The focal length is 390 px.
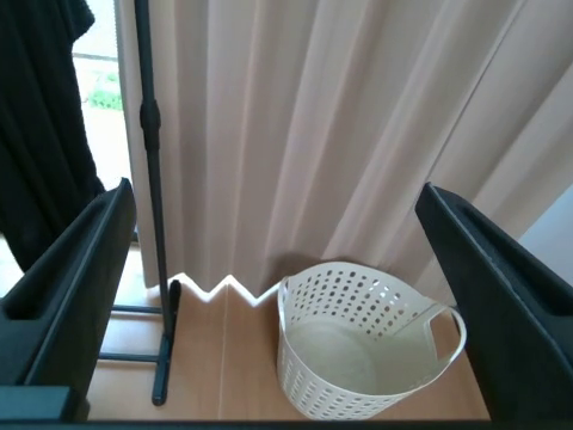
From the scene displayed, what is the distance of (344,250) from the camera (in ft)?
4.06

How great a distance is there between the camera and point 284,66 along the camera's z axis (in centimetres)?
79.9

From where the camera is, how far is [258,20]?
735mm

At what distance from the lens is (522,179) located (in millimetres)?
1154

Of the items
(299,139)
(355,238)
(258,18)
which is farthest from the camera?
(355,238)

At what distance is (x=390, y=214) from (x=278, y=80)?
0.52 m

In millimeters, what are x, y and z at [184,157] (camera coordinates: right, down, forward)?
(-257, -144, 946)

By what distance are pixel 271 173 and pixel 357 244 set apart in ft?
1.26

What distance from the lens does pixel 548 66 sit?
86.0cm

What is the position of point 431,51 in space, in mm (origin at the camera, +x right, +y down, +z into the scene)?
(279, -316, 776)

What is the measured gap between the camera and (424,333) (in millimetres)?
1117

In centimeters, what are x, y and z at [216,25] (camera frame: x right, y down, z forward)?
(-13.5, -36.5, 73.2)

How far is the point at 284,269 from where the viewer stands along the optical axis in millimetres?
1340

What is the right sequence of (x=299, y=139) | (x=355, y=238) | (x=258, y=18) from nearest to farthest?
(x=258, y=18) → (x=299, y=139) → (x=355, y=238)

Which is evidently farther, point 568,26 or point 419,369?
point 419,369

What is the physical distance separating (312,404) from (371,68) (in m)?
0.88

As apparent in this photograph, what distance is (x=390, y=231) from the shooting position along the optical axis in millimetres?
1157

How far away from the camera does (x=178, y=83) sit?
2.584ft

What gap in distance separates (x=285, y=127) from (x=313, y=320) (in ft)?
2.33

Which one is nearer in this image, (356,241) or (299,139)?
(299,139)

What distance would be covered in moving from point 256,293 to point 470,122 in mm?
859

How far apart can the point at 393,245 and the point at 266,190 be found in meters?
0.44

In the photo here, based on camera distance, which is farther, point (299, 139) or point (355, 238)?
point (355, 238)
